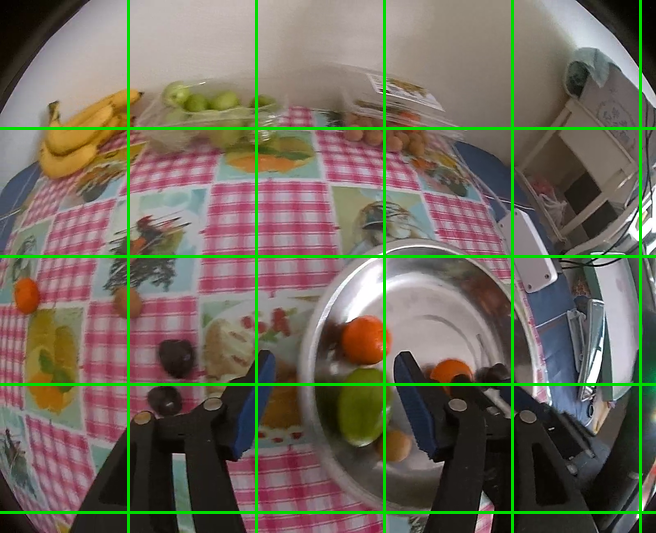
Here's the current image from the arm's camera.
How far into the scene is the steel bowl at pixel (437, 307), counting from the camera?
I'd estimate 8.7 inches.

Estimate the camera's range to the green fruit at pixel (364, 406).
The camera is 5.7 inches from the green fruit at pixel (364, 406).

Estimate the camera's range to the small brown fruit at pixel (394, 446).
The small brown fruit at pixel (394, 446) sits about 5.8 inches away.

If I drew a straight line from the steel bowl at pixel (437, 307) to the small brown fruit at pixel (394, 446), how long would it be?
~5.1 inches

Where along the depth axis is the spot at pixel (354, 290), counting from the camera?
7.4 inches, roughly.

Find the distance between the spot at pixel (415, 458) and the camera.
The depth is 6.4 inches.

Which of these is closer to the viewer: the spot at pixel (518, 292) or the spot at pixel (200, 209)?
Pretty sure it's the spot at pixel (200, 209).

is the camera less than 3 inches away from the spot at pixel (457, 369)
no

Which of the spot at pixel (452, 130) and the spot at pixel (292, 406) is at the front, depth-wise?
Looks like the spot at pixel (292, 406).

